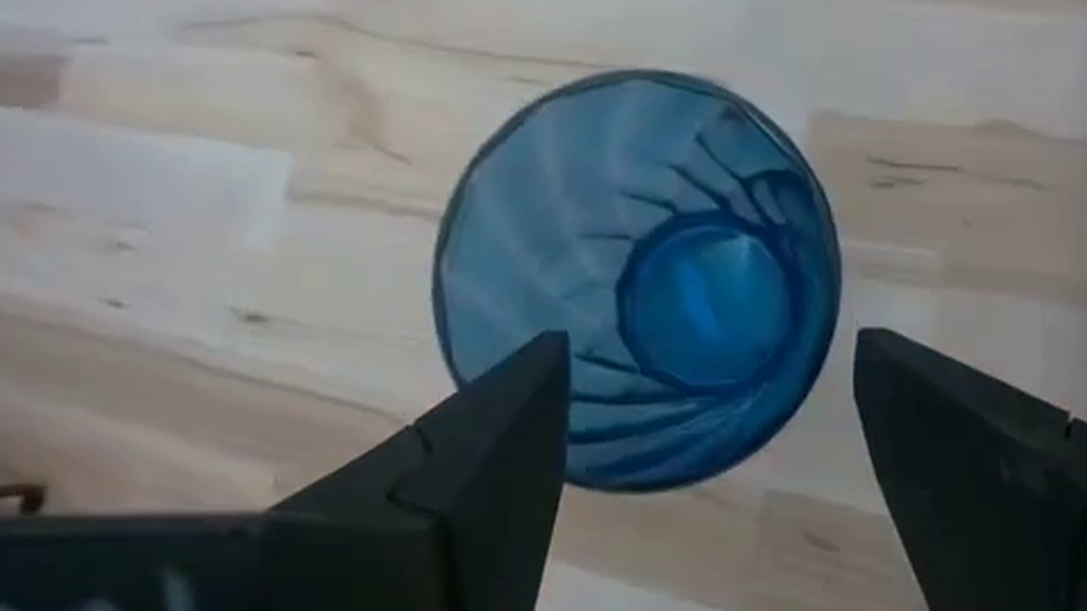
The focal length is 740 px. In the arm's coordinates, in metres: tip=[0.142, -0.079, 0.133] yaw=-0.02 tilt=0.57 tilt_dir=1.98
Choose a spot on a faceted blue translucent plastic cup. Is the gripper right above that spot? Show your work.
Faceted blue translucent plastic cup: at (641, 280)
Going straight down, the gripper lands at: (747, 350)
Error right in the picture ~ -0.022 m
Error up in the picture ~ 0.015 m
Picture right, in the arm's axes = (cos(yaw), sin(yaw)) = (cos(-0.02), sin(-0.02)) = (1.000, -0.020)
Picture up, in the arm's axes = (-sin(yaw), cos(yaw)) = (0.020, 1.000)
Move = error right * picture right + error up * picture up = -0.022 * (1.000, -0.020) + 0.015 * (0.020, 1.000) = (-0.022, 0.015) m
Target = tip + move = (0.142, -0.079) + (-0.022, 0.015) = (0.120, -0.064) m
Length of the move = sqrt((-0.022)**2 + 0.015**2) = 0.027 m
Lined up (within 0.02 m)? 0.027 >= 0.02, so no
